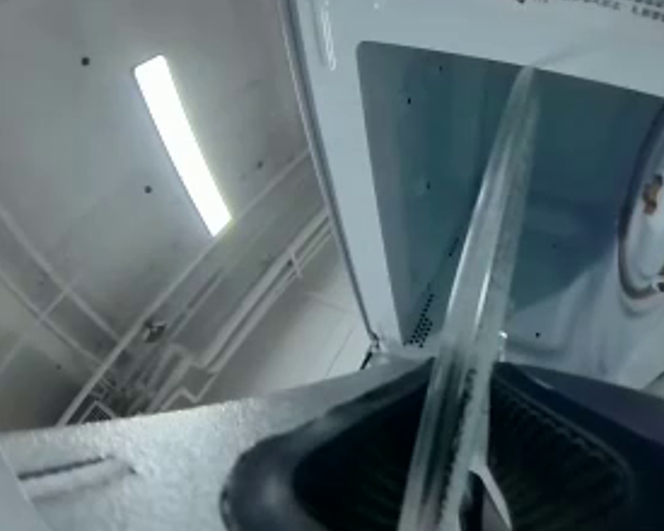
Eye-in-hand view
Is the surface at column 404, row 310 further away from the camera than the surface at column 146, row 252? no
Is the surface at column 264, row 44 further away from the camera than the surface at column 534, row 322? yes
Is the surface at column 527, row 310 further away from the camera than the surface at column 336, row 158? yes
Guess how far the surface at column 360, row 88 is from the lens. 0.139 m
